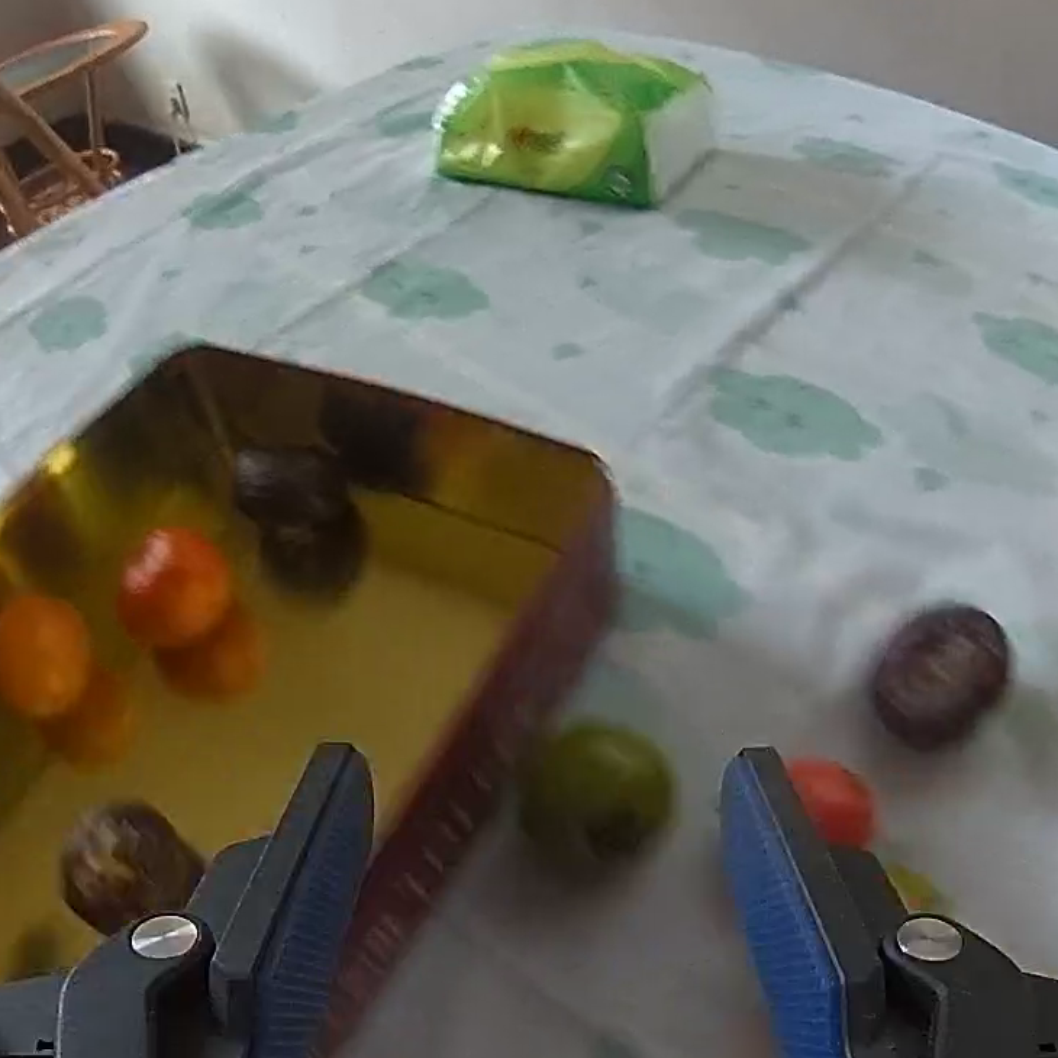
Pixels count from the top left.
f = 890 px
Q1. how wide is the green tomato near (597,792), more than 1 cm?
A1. Yes

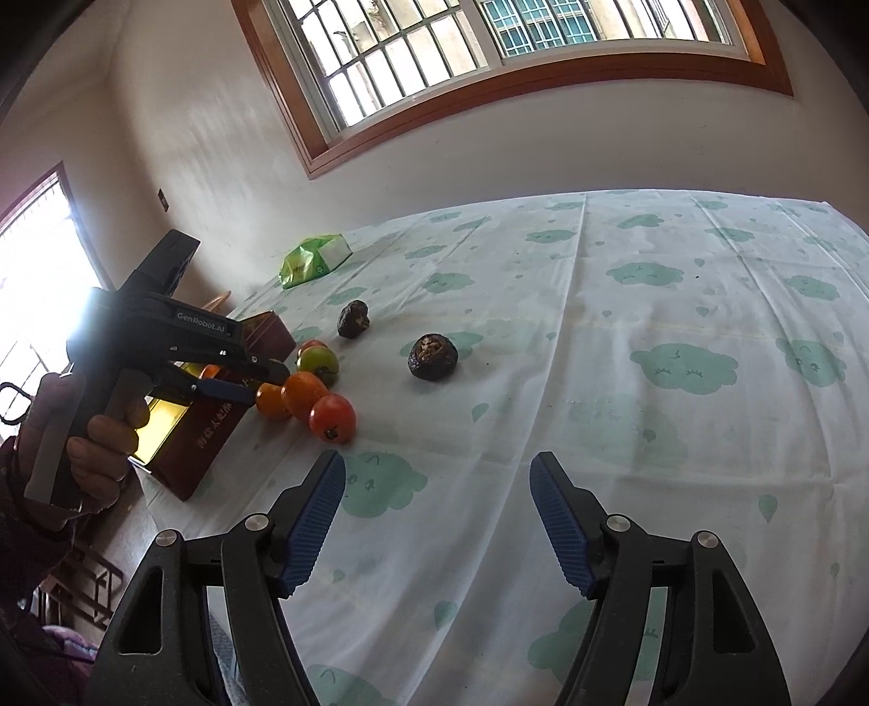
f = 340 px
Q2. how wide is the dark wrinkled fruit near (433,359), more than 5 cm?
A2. No

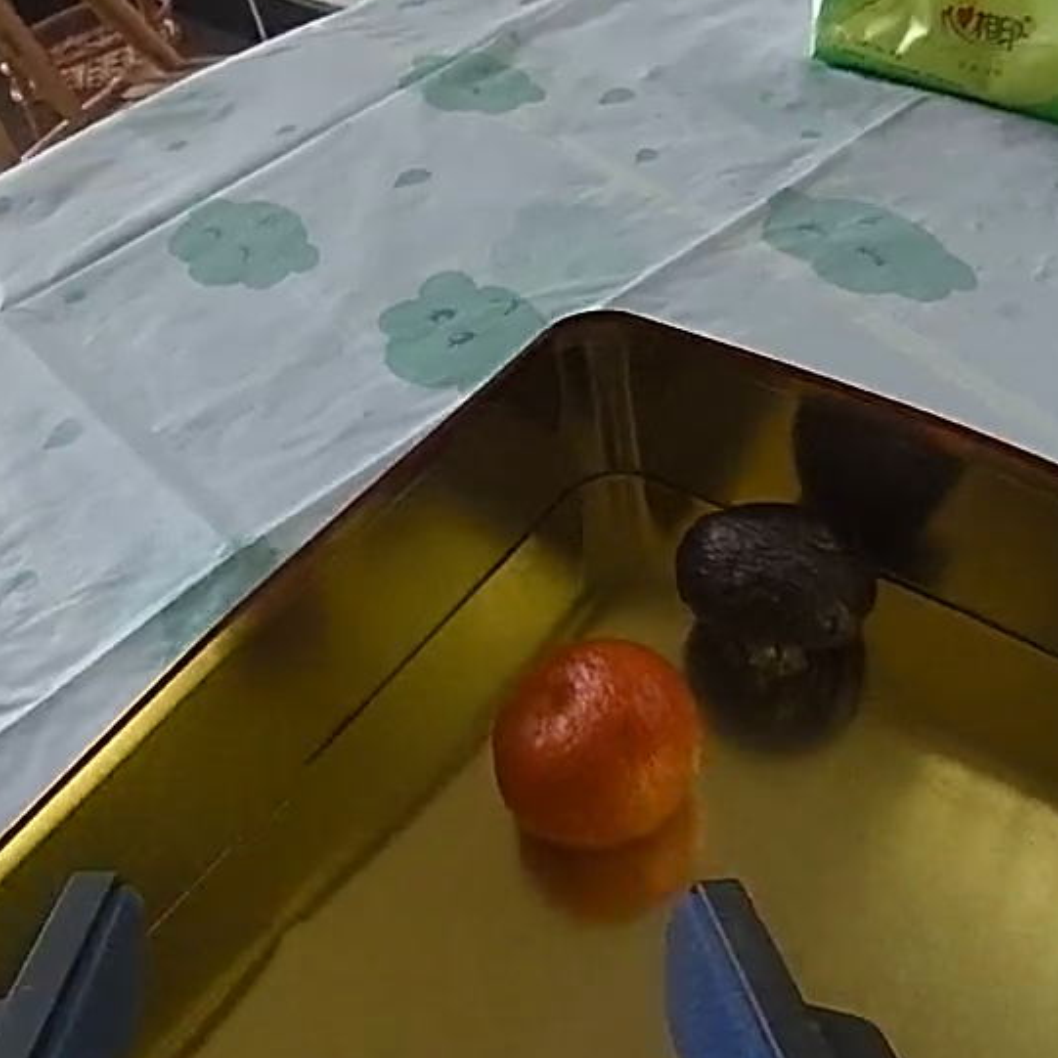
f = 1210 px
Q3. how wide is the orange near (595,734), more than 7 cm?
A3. No

